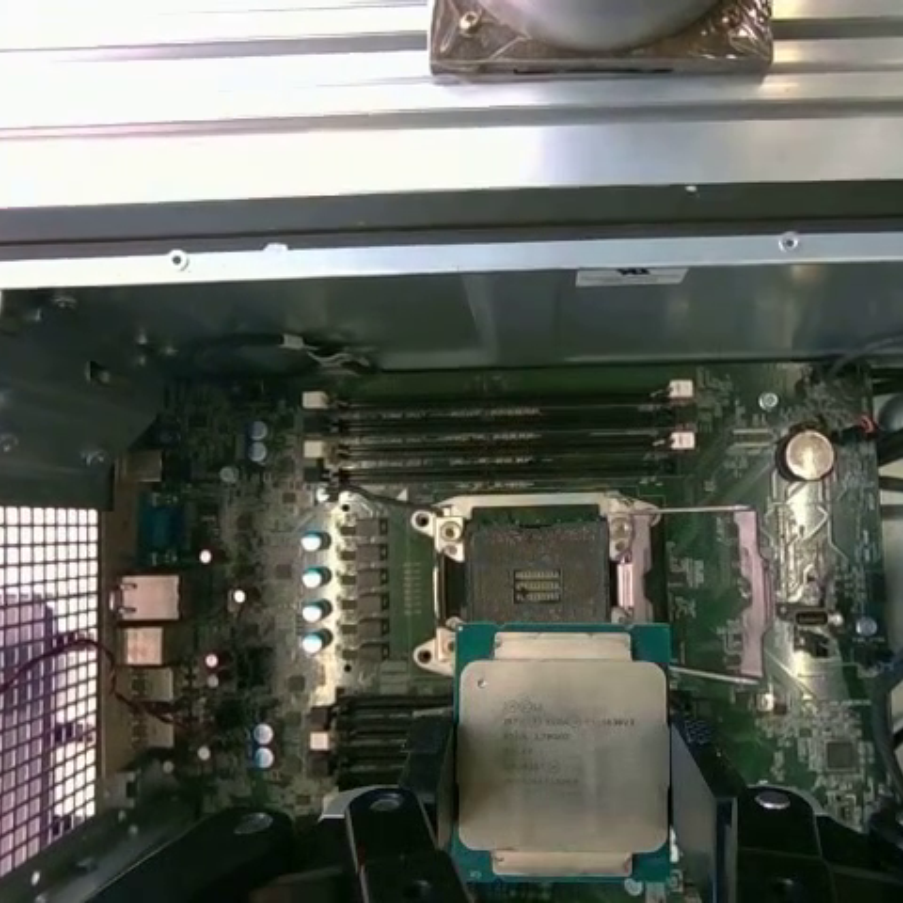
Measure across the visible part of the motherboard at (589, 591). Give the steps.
True size ≈ 30.0 cm
Endpoints: (123, 585), (883, 595)
Size in the image = √((883 - 123)² + (595 - 585)²) = 760 px
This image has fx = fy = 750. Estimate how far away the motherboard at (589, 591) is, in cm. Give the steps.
Depth = focal length · true size / size in the image = 750 · 30.0 / 760 = 29.6 cm
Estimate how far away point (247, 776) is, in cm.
30.6
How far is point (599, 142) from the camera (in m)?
0.34
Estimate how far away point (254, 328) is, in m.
0.25
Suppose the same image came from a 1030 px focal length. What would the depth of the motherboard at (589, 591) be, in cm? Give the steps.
Depth = focal length · true size / size in the image = 1030 · 30.0 / 760 = 40.7 cm
